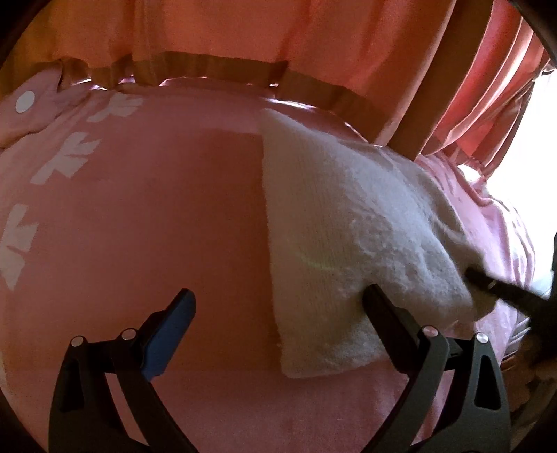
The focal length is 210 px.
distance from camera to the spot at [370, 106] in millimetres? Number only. 359
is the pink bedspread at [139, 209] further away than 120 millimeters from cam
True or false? true
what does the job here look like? folding or handling a grey cloth
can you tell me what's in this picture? a folded grey cloth lies on a pinkish surface with some pale shapes on it, with black gripper fingers in front and orange-red fabric hanging behind.
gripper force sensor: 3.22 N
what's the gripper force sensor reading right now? 3.22 N
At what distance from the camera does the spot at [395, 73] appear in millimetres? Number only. 279
